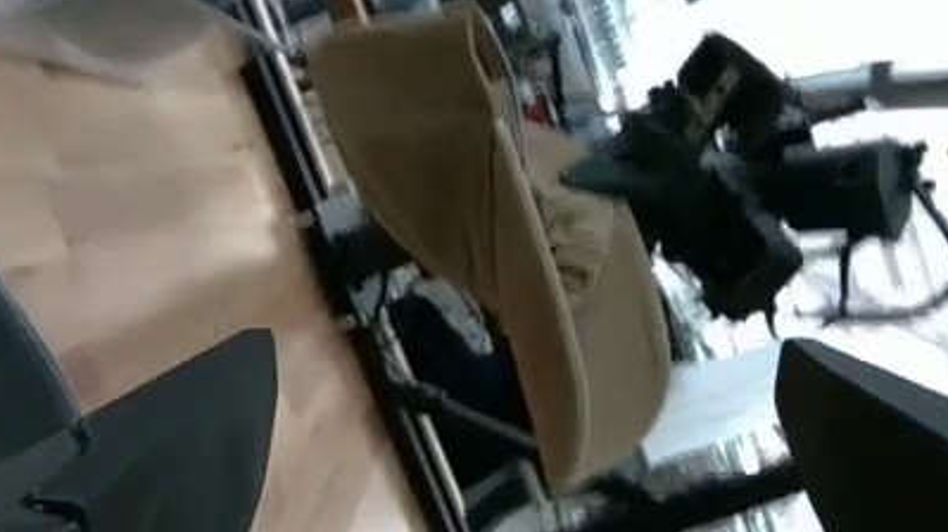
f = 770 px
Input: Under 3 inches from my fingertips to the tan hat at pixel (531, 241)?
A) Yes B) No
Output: B
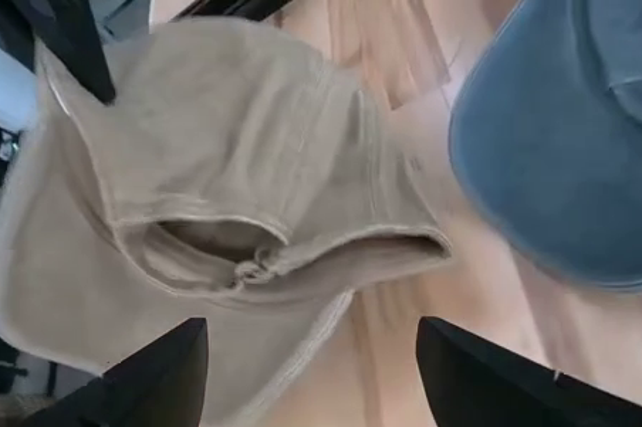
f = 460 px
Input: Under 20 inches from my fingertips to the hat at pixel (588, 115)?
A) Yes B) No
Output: A
